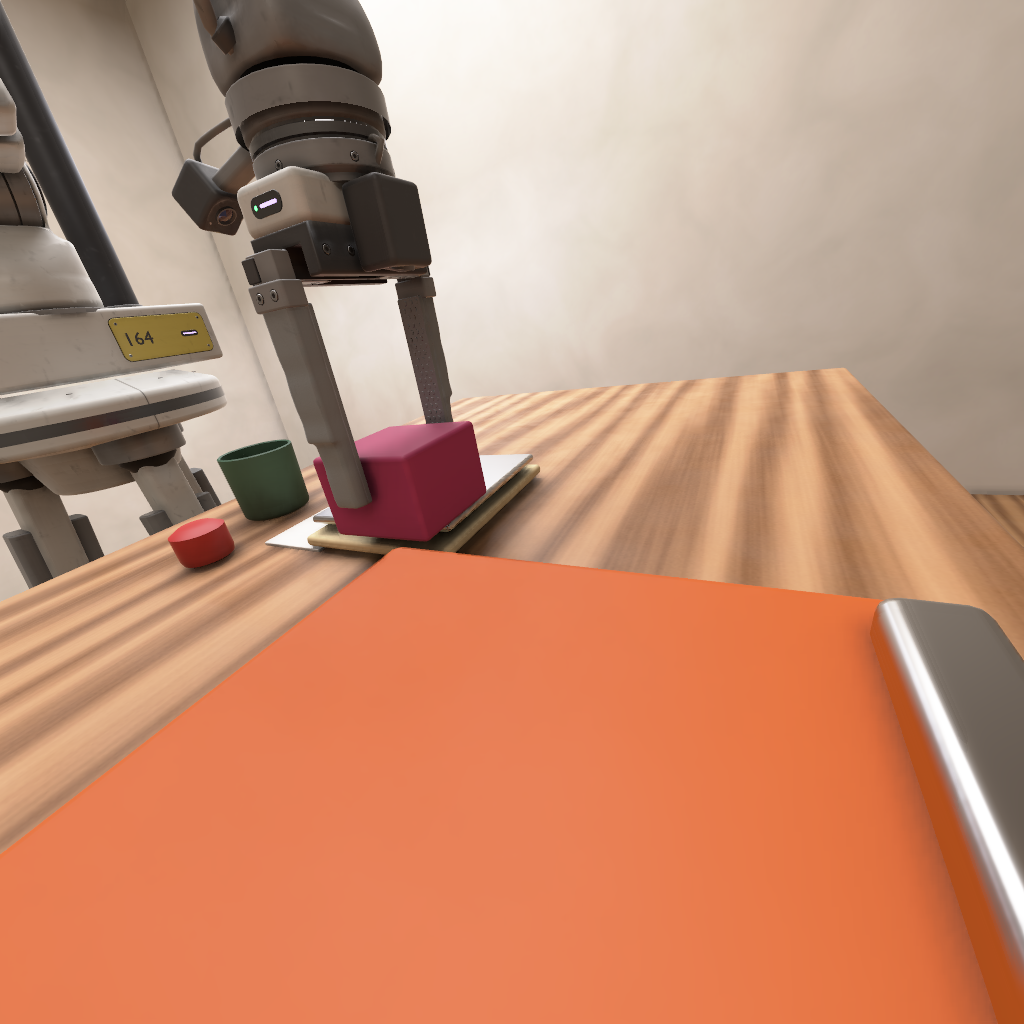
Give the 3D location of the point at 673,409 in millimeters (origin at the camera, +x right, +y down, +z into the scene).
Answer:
(189, -120, 516)

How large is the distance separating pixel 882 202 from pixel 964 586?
77.99 inches

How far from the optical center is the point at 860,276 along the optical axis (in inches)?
62.14

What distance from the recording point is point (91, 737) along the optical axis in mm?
183

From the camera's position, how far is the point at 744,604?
8.3cm

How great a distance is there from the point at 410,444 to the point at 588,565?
118mm

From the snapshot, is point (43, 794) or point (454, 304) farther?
point (454, 304)

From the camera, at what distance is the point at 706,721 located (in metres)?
0.062

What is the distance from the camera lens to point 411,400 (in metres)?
2.673

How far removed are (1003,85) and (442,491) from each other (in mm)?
2160

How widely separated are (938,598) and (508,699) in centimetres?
20.4

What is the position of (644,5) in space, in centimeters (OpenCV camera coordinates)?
(45.6, -174.2, 151.6)

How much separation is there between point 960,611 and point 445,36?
263.7 cm

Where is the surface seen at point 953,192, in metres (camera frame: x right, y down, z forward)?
(1.403, -1.015, 1.401)

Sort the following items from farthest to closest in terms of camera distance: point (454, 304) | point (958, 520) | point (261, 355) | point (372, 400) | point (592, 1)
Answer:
point (261, 355)
point (372, 400)
point (454, 304)
point (592, 1)
point (958, 520)

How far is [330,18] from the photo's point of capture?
17.9 centimetres

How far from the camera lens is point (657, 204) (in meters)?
1.740

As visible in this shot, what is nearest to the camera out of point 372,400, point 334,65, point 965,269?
point 334,65

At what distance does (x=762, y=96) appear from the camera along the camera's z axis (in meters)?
1.490

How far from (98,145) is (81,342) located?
2953mm

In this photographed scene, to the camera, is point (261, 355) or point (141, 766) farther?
point (261, 355)

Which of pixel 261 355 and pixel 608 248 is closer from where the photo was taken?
pixel 608 248

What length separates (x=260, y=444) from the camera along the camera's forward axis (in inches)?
16.23
